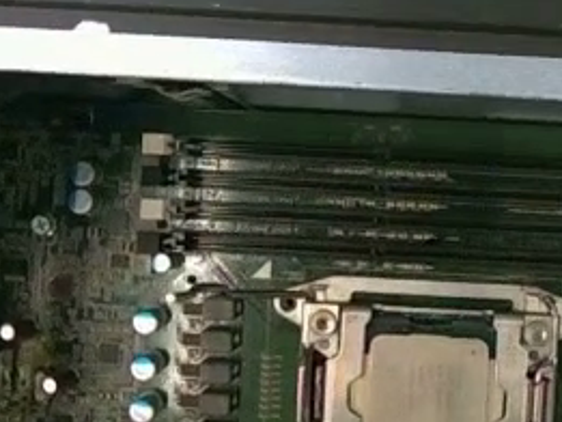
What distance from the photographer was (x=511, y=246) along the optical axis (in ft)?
0.890

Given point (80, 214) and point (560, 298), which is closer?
point (560, 298)

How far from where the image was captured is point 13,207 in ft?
0.980

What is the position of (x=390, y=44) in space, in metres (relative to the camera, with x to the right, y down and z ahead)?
(0.017, -0.026, 0.131)

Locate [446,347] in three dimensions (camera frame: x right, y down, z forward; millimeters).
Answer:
(53, 44, 269)

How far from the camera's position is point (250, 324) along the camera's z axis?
28.7 centimetres

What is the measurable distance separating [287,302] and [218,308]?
2.2 centimetres

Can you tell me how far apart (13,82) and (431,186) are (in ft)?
0.414

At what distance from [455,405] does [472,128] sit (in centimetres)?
9.0

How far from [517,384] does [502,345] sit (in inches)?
0.53

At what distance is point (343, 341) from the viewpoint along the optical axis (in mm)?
275

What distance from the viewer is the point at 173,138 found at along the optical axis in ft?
0.904

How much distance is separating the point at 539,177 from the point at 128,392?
153 millimetres

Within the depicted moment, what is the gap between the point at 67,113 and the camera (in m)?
0.294

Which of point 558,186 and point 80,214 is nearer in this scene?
point 558,186

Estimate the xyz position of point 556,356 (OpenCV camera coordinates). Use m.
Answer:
(0.089, 0.047, 0.267)

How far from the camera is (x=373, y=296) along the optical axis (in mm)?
279

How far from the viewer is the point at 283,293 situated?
282mm

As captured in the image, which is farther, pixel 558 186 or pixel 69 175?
pixel 69 175

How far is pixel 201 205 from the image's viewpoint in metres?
0.285

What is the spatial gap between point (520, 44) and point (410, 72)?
1.7cm
